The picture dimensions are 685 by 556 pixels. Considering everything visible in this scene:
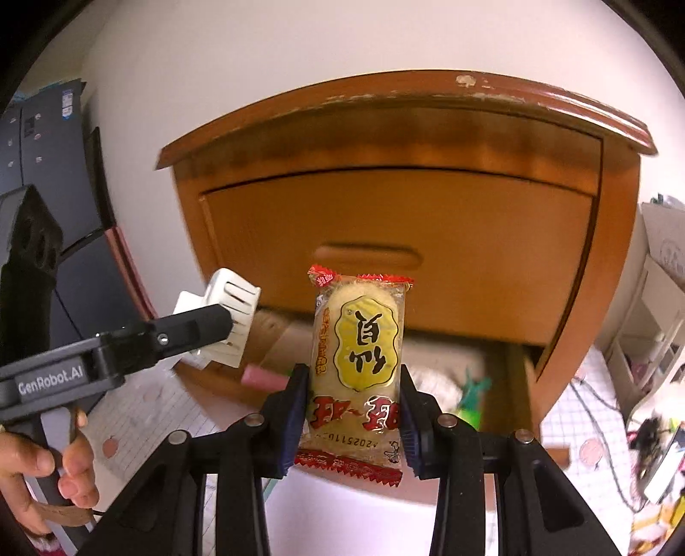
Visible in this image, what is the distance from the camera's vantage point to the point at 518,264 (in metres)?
0.171

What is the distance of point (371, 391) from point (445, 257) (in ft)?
0.454

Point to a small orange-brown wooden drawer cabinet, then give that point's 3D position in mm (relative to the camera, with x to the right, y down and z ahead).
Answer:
(428, 223), at (61, -58, 183)

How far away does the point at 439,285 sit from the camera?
0.209 m

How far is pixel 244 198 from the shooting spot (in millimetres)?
226

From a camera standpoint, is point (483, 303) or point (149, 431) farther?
point (149, 431)

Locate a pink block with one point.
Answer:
[262,379]

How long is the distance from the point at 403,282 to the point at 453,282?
0.327 ft

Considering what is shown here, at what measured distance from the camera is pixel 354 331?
104 mm

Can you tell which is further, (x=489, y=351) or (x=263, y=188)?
(x=489, y=351)

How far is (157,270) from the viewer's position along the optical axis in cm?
112.2

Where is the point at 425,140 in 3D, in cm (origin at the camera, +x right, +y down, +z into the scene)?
(5.2, -10.8, 14.7)

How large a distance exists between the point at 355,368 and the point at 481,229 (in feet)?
0.467

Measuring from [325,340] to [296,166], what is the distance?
0.154 metres

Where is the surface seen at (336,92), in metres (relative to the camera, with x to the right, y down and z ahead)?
(-0.007, -0.129, 0.124)

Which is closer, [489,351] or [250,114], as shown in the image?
[250,114]

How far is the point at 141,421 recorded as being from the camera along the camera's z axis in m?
0.443

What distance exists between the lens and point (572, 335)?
17.5cm

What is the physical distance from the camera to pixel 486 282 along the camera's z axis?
0.190 metres
